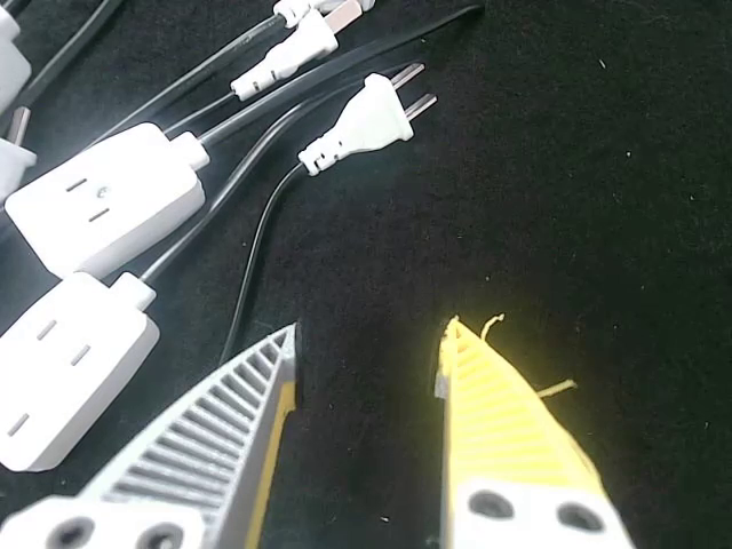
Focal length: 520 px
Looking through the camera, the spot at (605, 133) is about 20.3 centimeters away.
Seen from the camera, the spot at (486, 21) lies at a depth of 21.5 centimeters.
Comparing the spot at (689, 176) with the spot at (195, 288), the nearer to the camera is the spot at (195, 288).
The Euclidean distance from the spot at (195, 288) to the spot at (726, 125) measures 21.6 centimeters.
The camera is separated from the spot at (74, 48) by 18.6 centimeters.
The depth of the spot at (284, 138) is 18.6 centimeters.
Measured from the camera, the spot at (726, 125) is 21.0 centimeters away.
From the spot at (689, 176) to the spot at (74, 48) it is 23.2 centimeters.
